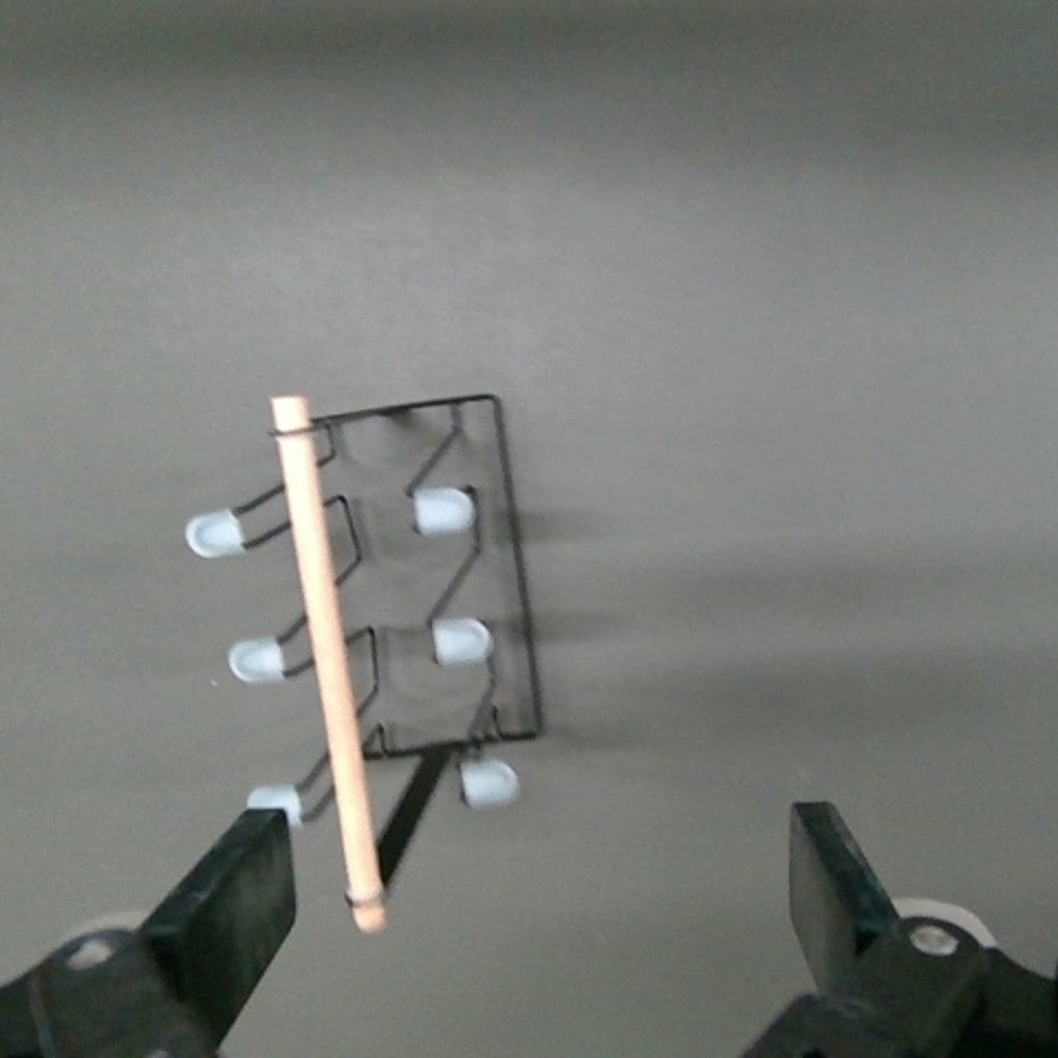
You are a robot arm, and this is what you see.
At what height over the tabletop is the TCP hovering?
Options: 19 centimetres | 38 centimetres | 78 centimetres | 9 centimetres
38 centimetres

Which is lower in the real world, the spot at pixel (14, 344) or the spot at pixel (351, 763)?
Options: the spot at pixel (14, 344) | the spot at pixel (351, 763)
the spot at pixel (14, 344)

